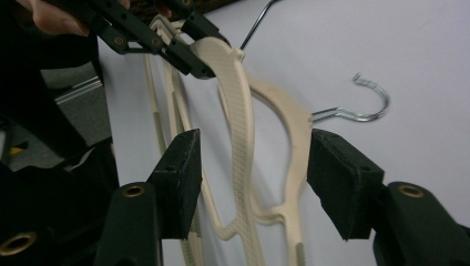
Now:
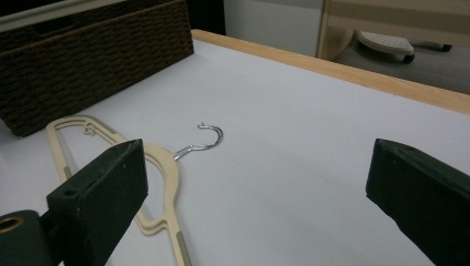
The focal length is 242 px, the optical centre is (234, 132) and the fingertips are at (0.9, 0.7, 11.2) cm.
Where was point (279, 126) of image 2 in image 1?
out of view
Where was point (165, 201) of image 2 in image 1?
[287, 186]
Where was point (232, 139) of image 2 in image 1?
[402, 108]
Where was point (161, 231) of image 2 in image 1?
[275, 224]
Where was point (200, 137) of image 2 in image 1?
[353, 100]
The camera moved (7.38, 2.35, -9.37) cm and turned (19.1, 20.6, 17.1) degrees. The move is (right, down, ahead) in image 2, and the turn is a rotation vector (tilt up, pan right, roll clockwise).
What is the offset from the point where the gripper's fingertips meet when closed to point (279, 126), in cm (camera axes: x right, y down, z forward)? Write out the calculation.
Same point in image 1: out of view, so can't triangulate
Depth by eye ~ 35.4 cm
Right of the camera = (x - centre x) * depth / focal length = (279 - 234) * 35.4 / 242 = 6.6 cm
Down from the camera = (y - centre y) * depth / focal length = (126 - 132) * 35.4 / 242 = -0.9 cm
From the fingertips = (right, down, depth) - fingertips = (6.6, -0.9, 35.4) - (0.9, 0.7, 11.2) = (5.7, -1.6, 24.2) cm
Between the fingers? no
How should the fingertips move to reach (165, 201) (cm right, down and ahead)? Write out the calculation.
Same point in image 1: (287, 186)
Lens distortion: small
Without the rotation = (287, 186) rotated by (-19.1, -20.6, -17.1) degrees = (229, 270)
Disparity in y = 270 - 201 = 69 px
Pixels from centre = 270 - 132 = 138 px
Depth = (focal length * move down - pixels from centre * move ahead) / disparity = (242 * 2.35 - 138 * (-9.37)) / 69 = (568.7 - (-1293.06)) / 69 = 1861.76 / 69 = 27.0 cm
Right of the camera = (x - centre x) * depth / focal length = (165 - 234) * 27.0 / 242 = -7.7 cm
Down from the camera = (y - centre y) * depth / focal length = (201 - 132) * 27.0 / 242 = 7.7 cm
From the fingertips = (right, down, depth) - fingertips = (-7.7, 7.7, 27.0) - (0.9, 0.7, 11.2) = (-8.6, 7.0, 15.8) cm
Between the fingers? no
